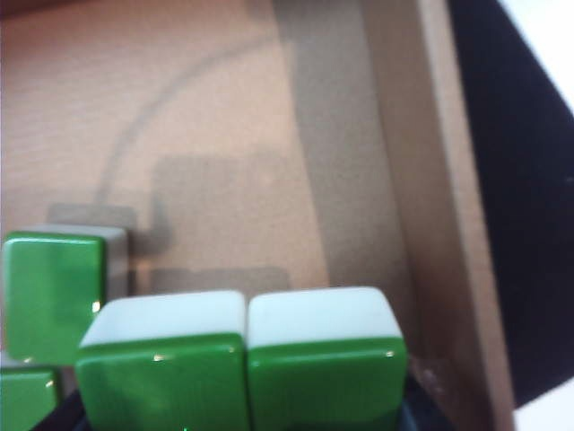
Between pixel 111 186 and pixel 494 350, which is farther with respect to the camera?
pixel 111 186

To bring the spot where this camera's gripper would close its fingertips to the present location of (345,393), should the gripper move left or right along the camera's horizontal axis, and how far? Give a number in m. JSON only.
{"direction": "right", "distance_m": 0.019}

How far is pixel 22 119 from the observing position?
0.483ft

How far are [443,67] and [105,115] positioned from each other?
116mm

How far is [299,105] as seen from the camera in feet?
0.471

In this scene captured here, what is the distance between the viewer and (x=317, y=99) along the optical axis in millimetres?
143

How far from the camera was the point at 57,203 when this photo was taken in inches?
5.93

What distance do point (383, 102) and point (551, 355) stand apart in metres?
0.113

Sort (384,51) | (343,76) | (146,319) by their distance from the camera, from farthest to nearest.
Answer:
1. (343,76)
2. (384,51)
3. (146,319)

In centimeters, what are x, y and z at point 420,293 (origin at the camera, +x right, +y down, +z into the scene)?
(4.4, 2.7, 14.2)

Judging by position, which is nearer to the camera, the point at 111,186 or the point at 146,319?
the point at 146,319

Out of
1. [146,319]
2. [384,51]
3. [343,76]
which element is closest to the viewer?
[146,319]

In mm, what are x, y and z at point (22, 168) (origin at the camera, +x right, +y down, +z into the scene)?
(-99, -18, 150)

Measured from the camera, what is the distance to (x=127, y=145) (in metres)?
0.147

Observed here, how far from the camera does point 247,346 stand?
81 millimetres

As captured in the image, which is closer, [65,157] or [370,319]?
[370,319]

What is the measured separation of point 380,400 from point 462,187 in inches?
1.87

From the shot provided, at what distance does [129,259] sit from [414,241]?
0.337 ft

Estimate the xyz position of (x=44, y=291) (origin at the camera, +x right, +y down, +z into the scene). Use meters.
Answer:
(-0.079, 0.024, 0.130)

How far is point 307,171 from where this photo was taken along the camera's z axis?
146 millimetres

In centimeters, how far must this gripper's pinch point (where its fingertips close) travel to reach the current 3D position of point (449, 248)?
5.6

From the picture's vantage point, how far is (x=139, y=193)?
149 mm

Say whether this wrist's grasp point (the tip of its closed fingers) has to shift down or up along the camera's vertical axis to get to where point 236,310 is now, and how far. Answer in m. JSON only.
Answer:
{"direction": "up", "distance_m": 0.018}

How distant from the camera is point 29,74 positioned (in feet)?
0.476

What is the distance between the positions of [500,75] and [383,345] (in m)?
0.110

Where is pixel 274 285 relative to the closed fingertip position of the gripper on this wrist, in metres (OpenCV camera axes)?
(0.002, -0.012, 0.057)
